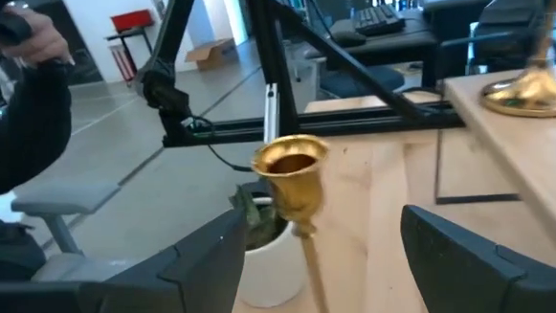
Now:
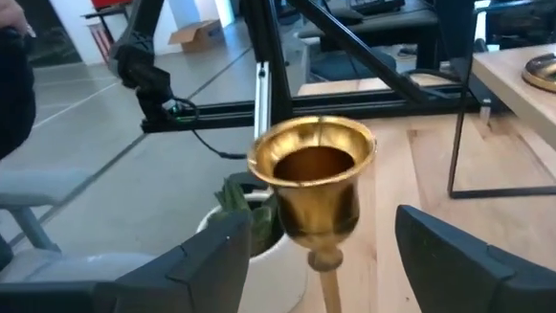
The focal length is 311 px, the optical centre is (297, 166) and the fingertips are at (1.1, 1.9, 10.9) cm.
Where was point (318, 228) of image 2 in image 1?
[296, 204]
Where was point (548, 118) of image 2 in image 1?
[491, 134]
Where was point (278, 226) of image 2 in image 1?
[281, 222]
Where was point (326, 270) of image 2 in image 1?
[306, 238]
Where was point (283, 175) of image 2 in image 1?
[274, 171]
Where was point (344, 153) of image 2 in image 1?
[312, 157]
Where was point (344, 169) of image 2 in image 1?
[310, 165]
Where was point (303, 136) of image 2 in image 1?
[287, 147]
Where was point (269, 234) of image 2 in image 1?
[273, 231]
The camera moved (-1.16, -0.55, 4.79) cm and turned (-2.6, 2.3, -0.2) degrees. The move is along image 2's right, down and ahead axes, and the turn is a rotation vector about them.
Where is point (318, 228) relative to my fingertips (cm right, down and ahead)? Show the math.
Same point in image 1: (296, 204)
Lens distortion: small
Corrected for the turn = (296, 204) rotated by (2.6, -2.3, 0.2) degrees = (283, 190)
Parallax in y = 190 - 228 = -38 px
Pixels from centre = 190 - 166 = 24 px
Depth = (focal length · move down - pixels from centre · move ahead) / parallax = (311 · (-0.55) - 24 · 4.79) / (-38) = (-171.05 - 114.96) / (-38) = -286.01 / (-38) = 7.5 cm
Right of the camera = (x - centre x) · depth / focal length = (318 - 297) · 7.5 / 311 = 0.5 cm
Down from the camera = (y - centre y) · depth / focal length = (228 - 166) · 7.5 / 311 = 1.5 cm
From the fingertips = (right, down, depth) - fingertips = (0.5, 1.5, 7.5) - (1.1, 1.9, 10.9) = (-0.6, -0.4, -3.4) cm
Between the fingers? maybe
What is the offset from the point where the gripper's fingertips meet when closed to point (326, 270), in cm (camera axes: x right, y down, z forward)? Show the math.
Same point in image 1: (306, 238)
Lens distortion: small
Corrected for the turn = (306, 238) rotated by (2.6, -2.3, 0.2) degrees = (293, 223)
Parallax in y = 223 - 270 = -47 px
Pixels from centre = 223 - 166 = 57 px
Depth = (focal length · move down - pixels from centre · move ahead) / parallax = (311 · (-0.55) - 57 · 4.79) / (-47) = (-171.05 - 273.03) / (-47) = -444.08 / (-47) = 9.4 cm
Right of the camera = (x - centre x) · depth / focal length = (326 - 297) · 9.4 / 311 = 0.9 cm
Down from the camera = (y - centre y) · depth / focal length = (270 - 166) · 9.4 / 311 = 3.1 cm
From the fingertips = (right, down, depth) - fingertips = (0.9, 3.1, 9.4) - (1.1, 1.9, 10.9) = (-0.2, 1.2, -1.5) cm
Between the fingers? yes
